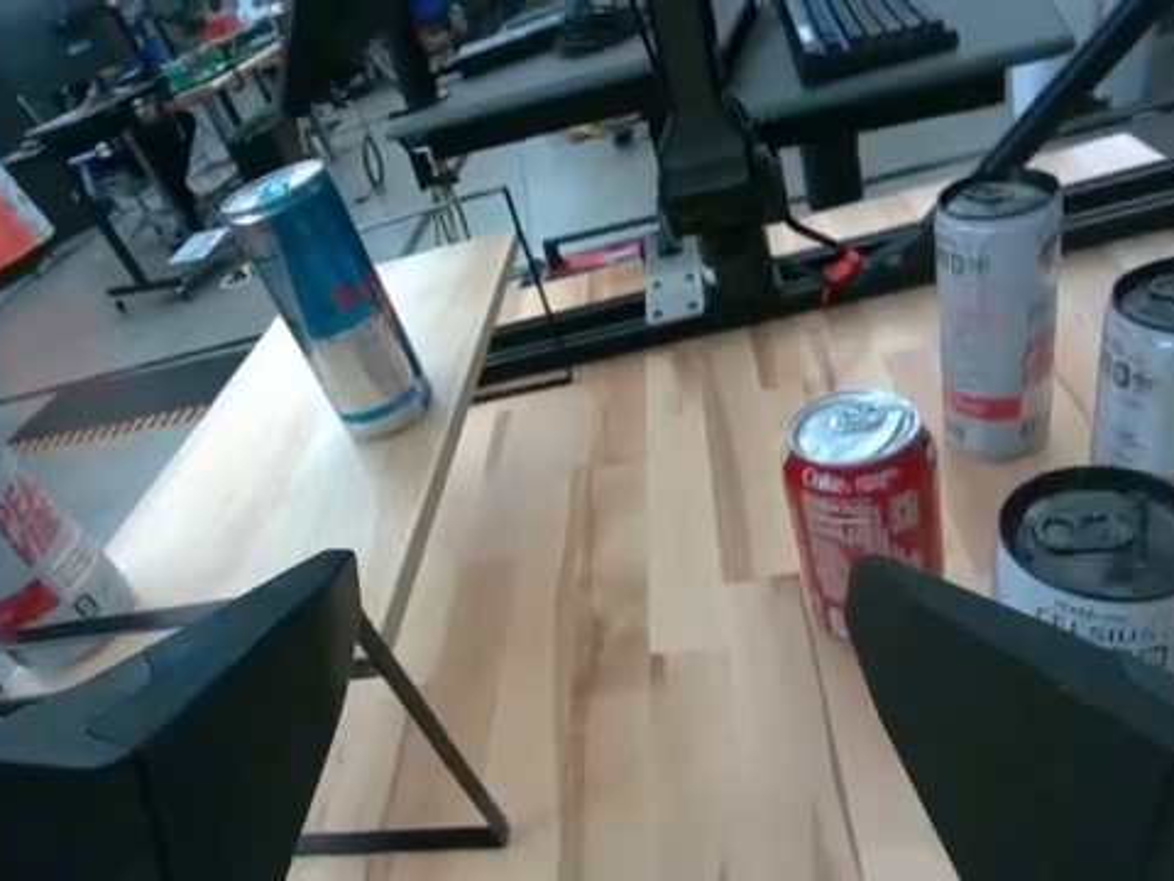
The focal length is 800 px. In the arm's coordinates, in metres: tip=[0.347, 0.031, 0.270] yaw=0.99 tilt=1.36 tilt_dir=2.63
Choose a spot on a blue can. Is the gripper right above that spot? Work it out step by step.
Blue can: pixel (331, 292)
Going straight down, the gripper lands: below the image
Error right in the image ≈ -0.125 m
Error up in the image ≈ 0.284 m
Image right, in the arm's axes = (cos(yaw), sin(yaw)) = (cos(0.99), sin(0.99)) = (0.549, 0.836)
Image up, in the arm's axes = (-sin(yaw), cos(yaw)) = (-0.836, 0.549)
Move = error right × image right + error up × image up = -0.125 × (0.549, 0.836) + 0.284 × (-0.836, 0.549) = (-0.306, 0.051) m
New position = tip + move = (0.347, 0.031) + (-0.306, 0.051) = (0.041, 0.082) m
Distance to move = √((-0.306)² + 0.051²) = 0.310 m
Lined up (within 0.02 m)? 0.310 ≥ 0.02, so no
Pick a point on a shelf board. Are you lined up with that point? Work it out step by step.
Shelf board: pixel (294, 478)
Going straight down, the gripper lands: below the image
Error right in the image ≈ -0.185 m
Error up in the image ≈ 0.265 m
Image right, in the arm's axes = (cos(yaw), sin(yaw)) = (cos(0.99), sin(0.99)) = (0.549, 0.836)
Image up, in the arm's axes = (-sin(yaw), cos(yaw)) = (-0.836, 0.549)
Move = error right × image right + error up × image up = -0.185 × (0.549, 0.836) + 0.265 × (-0.836, 0.549) = (-0.323, -0.009) m
New position = tip + move = (0.347, 0.031) + (-0.323, -0.009) = (0.024, 0.022) m
Distance to move = √((-0.323)² + (-0.009)²) = 0.323 m
Lined up (within 0.02 m)? 0.323 ≥ 0.02, so no
